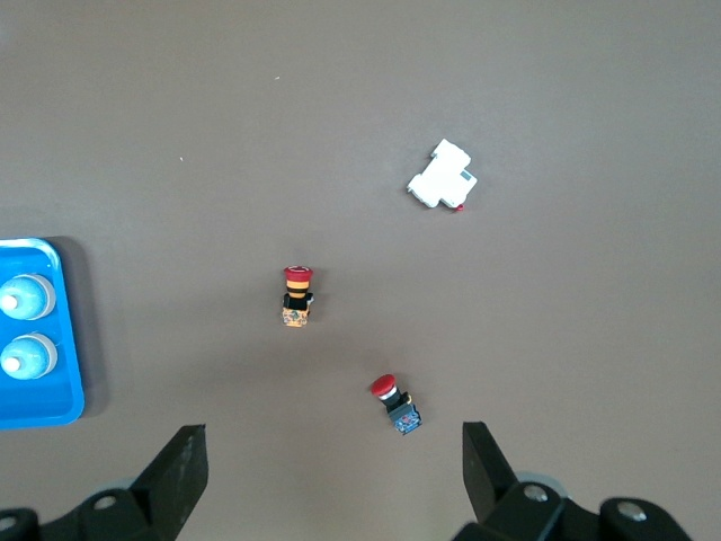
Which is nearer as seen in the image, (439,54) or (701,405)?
(439,54)

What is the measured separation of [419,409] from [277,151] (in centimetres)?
40.9

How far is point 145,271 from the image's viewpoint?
606mm

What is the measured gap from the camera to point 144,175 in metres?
0.589

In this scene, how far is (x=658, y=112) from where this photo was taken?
0.560 m

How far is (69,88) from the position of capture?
1.889 feet

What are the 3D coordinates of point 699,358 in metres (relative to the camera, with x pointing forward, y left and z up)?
(0.603, -0.469, -0.121)

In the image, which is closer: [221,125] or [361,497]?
[221,125]

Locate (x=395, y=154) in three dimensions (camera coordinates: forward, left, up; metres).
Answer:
(0.577, -0.043, 0.155)

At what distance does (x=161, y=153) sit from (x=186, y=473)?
21.61 inches

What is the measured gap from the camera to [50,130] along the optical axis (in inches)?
22.97

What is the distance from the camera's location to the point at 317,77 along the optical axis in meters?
0.566

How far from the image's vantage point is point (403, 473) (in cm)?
63.6

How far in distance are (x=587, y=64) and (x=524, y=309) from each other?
32.8 centimetres

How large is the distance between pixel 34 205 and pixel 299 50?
16.61 inches

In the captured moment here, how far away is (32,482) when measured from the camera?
2.138 feet

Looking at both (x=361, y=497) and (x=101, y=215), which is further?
(x=361, y=497)
